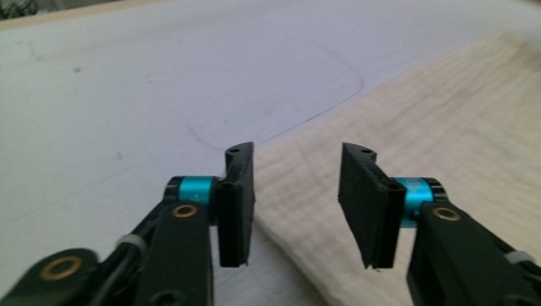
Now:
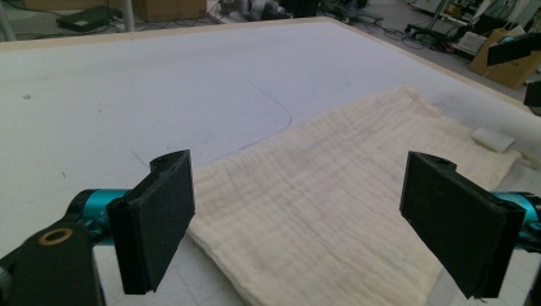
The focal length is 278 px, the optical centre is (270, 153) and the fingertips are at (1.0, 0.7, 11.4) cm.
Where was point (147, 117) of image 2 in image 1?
[199, 87]
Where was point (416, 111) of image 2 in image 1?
[524, 65]
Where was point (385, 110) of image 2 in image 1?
[484, 65]
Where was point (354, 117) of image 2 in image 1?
[445, 77]
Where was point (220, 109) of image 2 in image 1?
[279, 73]
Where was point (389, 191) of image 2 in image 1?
[503, 172]
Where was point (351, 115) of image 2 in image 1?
[442, 74]
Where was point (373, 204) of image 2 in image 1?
[483, 189]
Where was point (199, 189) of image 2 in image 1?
[270, 173]
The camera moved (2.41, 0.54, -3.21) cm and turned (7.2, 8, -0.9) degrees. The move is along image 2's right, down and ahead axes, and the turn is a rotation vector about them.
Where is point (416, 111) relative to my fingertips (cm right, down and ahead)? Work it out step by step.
Same point in image 1: (524, 65)
Lens distortion: small
Without the rotation = (524, 65) rotated by (-7.2, -8, 0.9) degrees = (456, 112)
Parallax in x = 456 - 416 = 40 px
Pixels from centre = 456 - 270 = 186 px
Depth = (focal length · move right - pixels from centre · move ahead) / parallax = (278 · 2.41 - 186 · (-3.21)) / 40 = (669.98 - (-597.06)) / 40 = 1267.04 / 40 = 31.7 cm
Right of the camera = (x - centre x) · depth / focal length = (416 - 270) · 31.7 / 278 = 16.6 cm
Down from the camera = (y - centre y) · depth / focal length = (111 - 153) · 31.7 / 278 = -4.8 cm
Offset = (right, down, depth) - fingertips = (16.6, -4.8, 31.7) - (1.0, 0.7, 11.4) = (15.6, -5.5, 20.3) cm
Between the fingers? no
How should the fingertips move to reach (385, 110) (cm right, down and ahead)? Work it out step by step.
Same point in image 1: (484, 65)
Lens distortion: small
Without the rotation = (484, 65) rotated by (-7.2, -8, 0.9) degrees = (424, 111)
Parallax in x = 424 - 385 = 39 px
Pixels from centre = 424 - 270 = 154 px
Depth = (focal length · move right - pixels from centre · move ahead) / parallax = (278 · 2.41 - 154 · (-3.21)) / 39 = (669.98 - (-494.34)) / 39 = 1164.32 / 39 = 29.9 cm
Right of the camera = (x - centre x) · depth / focal length = (385 - 270) · 29.9 / 278 = 12.4 cm
Down from the camera = (y - centre y) · depth / focal length = (110 - 153) · 29.9 / 278 = -4.6 cm
Offset = (right, down, depth) - fingertips = (12.4, -4.6, 29.9) - (1.0, 0.7, 11.4) = (11.4, -5.3, 18.5) cm
Between the fingers? no
